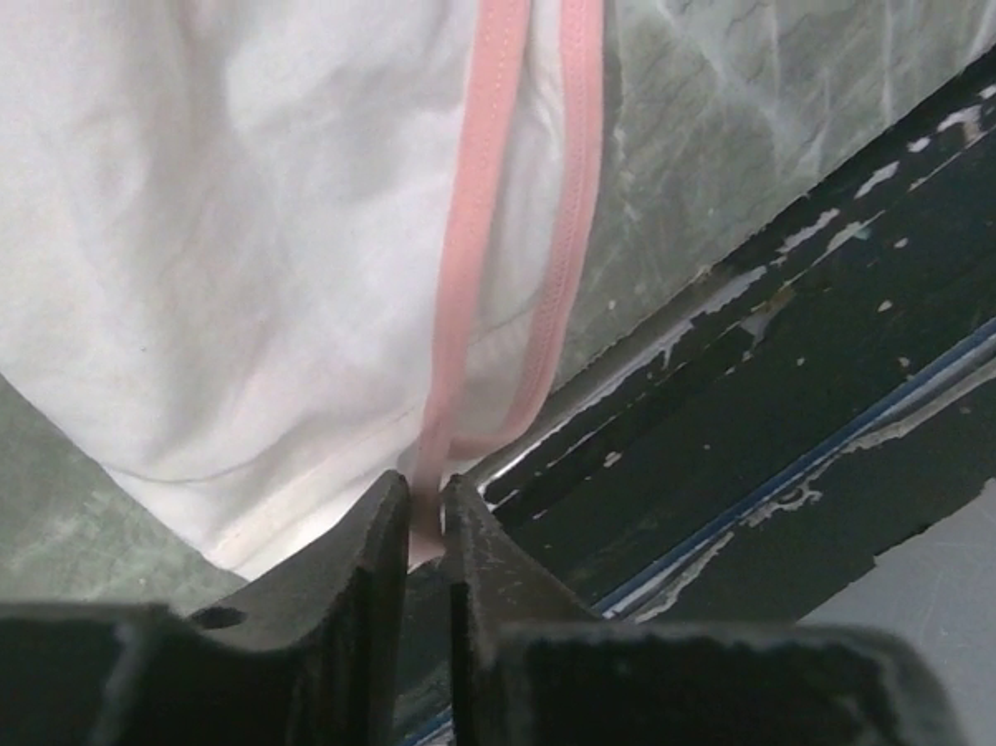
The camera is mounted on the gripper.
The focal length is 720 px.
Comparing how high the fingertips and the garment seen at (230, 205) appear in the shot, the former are lower.
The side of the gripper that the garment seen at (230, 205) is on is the left.
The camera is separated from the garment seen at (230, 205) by 0.131 m.
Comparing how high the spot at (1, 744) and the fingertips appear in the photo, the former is lower.
